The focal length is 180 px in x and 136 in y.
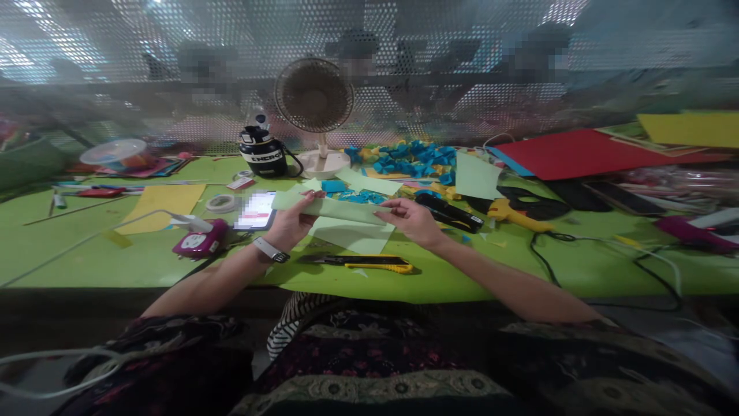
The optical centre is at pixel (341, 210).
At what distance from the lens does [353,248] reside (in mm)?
349

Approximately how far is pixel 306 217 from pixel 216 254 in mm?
202

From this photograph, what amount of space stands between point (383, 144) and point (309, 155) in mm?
277

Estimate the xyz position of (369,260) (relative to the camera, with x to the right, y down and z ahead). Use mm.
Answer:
(49, 115, 314)

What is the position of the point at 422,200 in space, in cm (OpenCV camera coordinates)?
(18.1, -2.8, 40.1)

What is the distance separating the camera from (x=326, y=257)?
1.072 feet

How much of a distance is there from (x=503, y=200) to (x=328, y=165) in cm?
46.8

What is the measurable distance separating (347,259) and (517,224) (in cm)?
38.0

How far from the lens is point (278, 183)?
54.3 cm

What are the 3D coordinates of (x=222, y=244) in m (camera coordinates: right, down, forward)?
(-0.241, 0.091, 0.362)

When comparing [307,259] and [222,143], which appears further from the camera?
[222,143]

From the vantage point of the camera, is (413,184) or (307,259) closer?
(307,259)

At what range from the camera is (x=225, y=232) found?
0.39 m

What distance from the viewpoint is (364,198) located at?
46.8 centimetres

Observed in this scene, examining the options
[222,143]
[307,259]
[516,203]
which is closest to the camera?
[307,259]

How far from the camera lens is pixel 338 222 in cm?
41.2

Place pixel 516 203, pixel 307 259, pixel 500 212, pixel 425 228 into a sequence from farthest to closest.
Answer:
pixel 516 203
pixel 500 212
pixel 307 259
pixel 425 228

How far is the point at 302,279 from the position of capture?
30.8 cm

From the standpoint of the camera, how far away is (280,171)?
0.54 metres

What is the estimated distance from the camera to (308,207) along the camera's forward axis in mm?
309

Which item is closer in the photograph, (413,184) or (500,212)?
(500,212)

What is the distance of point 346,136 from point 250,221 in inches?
24.24

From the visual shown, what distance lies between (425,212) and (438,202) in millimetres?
140
